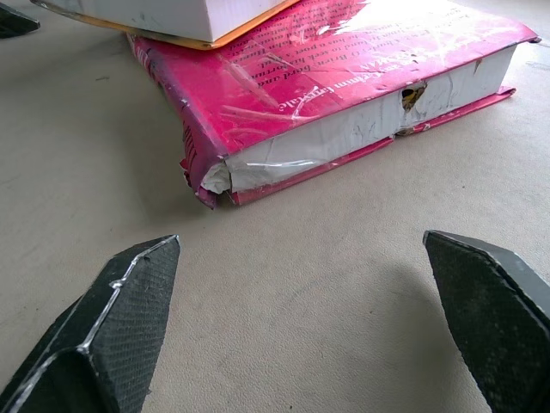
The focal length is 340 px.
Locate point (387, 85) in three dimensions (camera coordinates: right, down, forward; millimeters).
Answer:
(44, -46, 128)

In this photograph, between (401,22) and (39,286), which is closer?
(39,286)

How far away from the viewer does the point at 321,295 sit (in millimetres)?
104

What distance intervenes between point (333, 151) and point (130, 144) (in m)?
0.10

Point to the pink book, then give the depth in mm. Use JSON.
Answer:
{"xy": [344, 103], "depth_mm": 123}

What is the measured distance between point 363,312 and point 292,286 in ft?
0.07

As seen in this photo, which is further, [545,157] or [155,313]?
[545,157]

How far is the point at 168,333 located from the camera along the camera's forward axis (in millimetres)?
99

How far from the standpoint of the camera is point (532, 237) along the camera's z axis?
11.1 cm

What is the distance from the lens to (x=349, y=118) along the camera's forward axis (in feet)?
0.42

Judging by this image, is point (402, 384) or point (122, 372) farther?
point (402, 384)

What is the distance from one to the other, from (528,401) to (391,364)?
1.27 inches

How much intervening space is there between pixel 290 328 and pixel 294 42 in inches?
5.04

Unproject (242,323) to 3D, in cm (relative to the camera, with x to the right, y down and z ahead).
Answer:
(-0.8, 3.5, 10.0)

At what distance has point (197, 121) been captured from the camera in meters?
0.12

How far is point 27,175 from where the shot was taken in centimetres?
15.3

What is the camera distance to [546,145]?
0.455ft

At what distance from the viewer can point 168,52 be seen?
167 millimetres
